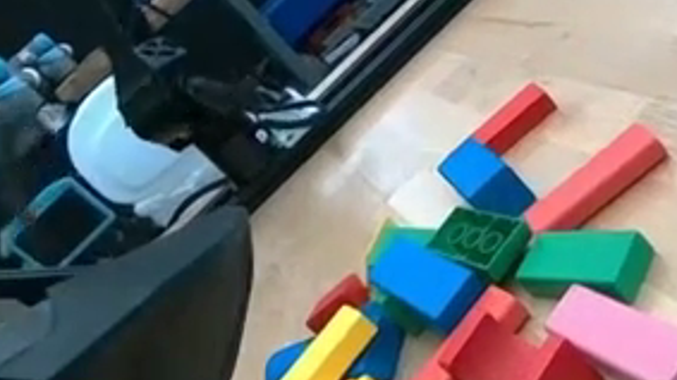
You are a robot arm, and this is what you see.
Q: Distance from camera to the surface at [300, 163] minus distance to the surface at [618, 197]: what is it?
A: The surface at [300, 163] sits 39.1cm further back.
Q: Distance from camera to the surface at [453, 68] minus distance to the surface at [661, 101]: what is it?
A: The surface at [453, 68] sits 26.4cm further back.
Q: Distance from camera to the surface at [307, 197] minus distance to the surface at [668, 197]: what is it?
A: The surface at [307, 197] sits 34.3cm further back.
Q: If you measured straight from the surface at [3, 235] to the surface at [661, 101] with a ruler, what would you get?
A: About 265.5cm, straight-line.
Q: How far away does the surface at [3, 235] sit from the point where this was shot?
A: Its depth is about 272.3cm.
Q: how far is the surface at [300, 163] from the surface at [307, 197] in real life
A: It's about 8.2cm.
